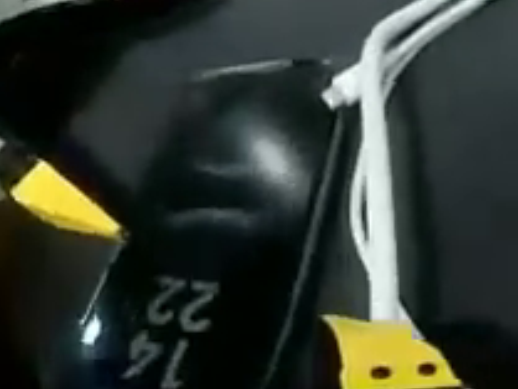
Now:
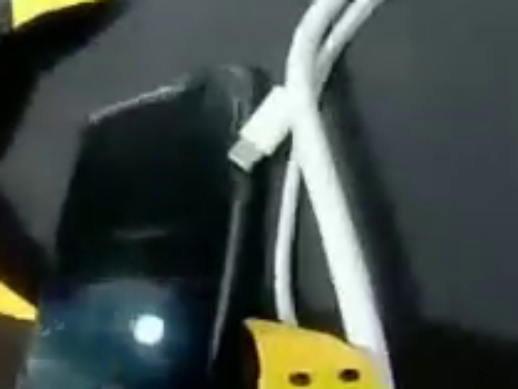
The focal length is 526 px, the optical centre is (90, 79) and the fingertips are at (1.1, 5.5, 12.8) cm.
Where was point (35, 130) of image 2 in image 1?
[121, 84]
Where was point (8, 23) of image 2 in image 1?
out of view
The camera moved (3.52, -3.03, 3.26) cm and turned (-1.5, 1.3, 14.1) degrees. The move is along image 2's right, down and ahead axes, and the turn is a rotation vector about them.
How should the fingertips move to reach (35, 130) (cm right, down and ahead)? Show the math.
Match in image 1: (121, 84)
Lens distortion: small
Without the rotation = (121, 84) rotated by (1.5, -1.3, -14.1) degrees = (108, 64)
Disparity in x = 108 - 35 = 73 px
Pixels from centre = 108 - 90 = 18 px
Depth = (focal length * move right - pixels from centre * move ahead) / disparity = (526 * 3.52 - 18 * 3.26) / 73 = (1851.52 - 58.68) / 73 = 1792.84 / 73 = 24.6 cm
Right of the camera = (x - centre x) * depth / focal length = (35 - 90) * 24.6 / 526 = -2.6 cm
Down from the camera = (y - centre y) * depth / focal length = (130 - 79) * 24.6 / 526 = 2.4 cm
From the fingertips = (right, down, depth) - fingertips = (-2.6, 2.4, 24.6) - (1.1, 5.5, 12.8) = (-3.7, -3.1, 11.8) cm
Between the fingers? no
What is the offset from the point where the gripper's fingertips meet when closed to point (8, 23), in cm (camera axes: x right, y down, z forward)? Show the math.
Match in image 1: out of view, so can't triangulate
Estimated depth ~ 24.0 cm
Right of the camera = (x - centre x) * depth / focal length = (8 - 90) * 24.0 / 526 = -3.7 cm
Down from the camera = (y - centre y) * depth / focal length = (23 - 79) * 24.0 / 526 = -2.6 cm
From the fingertips = (right, down, depth) - fingertips = (-3.7, -2.6, 24.0) - (1.1, 5.5, 12.8) = (-4.8, -8.1, 11.2) cm
Between the fingers? no
